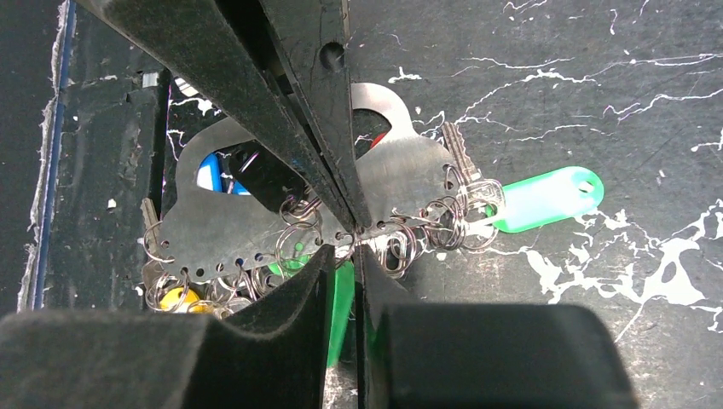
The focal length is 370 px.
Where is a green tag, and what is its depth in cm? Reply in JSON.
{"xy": [558, 195], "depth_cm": 16.6}
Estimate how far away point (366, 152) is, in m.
0.182
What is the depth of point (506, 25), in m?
0.183
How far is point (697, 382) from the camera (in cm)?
14.7
